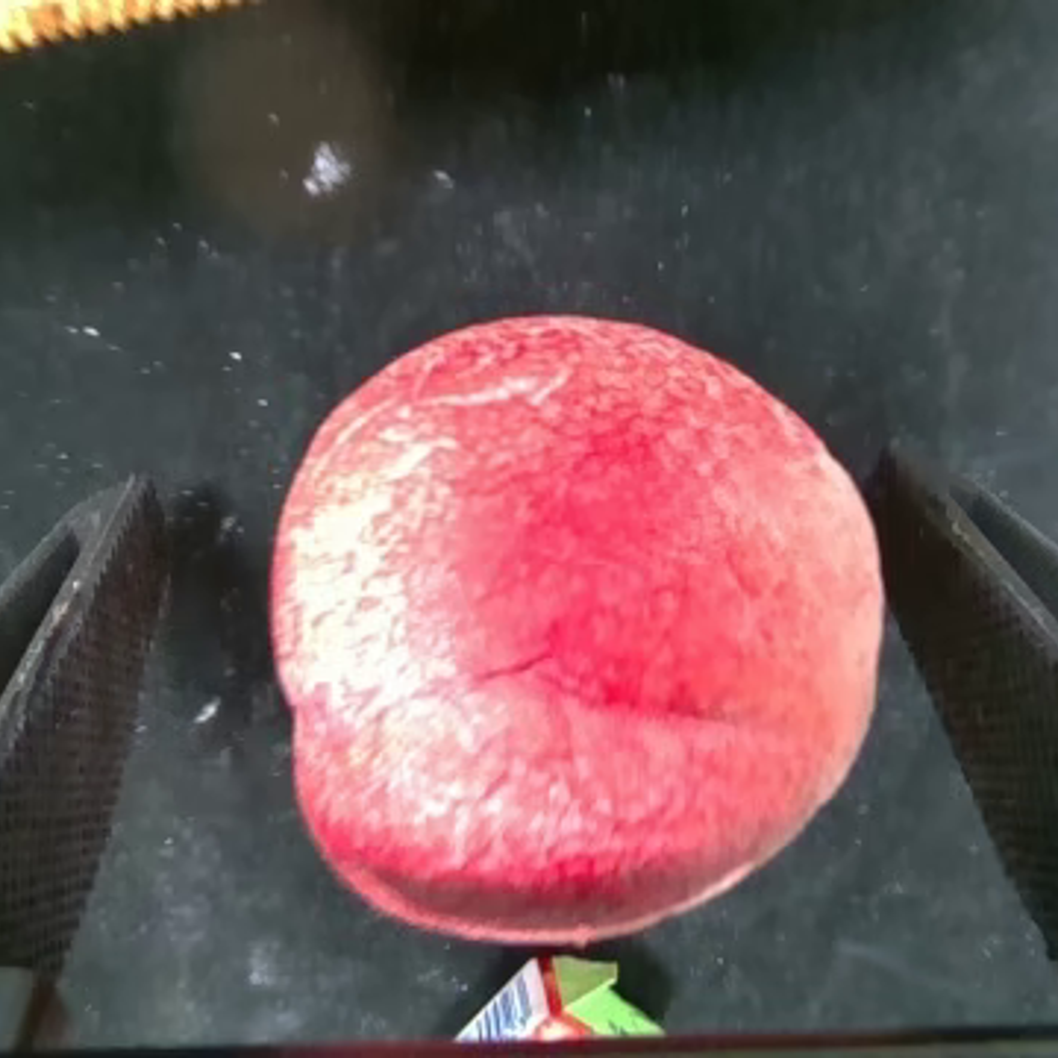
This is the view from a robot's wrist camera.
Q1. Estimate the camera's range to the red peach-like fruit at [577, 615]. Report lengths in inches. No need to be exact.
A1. Its depth is about 3 inches.

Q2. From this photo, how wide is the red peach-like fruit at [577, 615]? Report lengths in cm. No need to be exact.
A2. I'd put it at 6 centimeters.

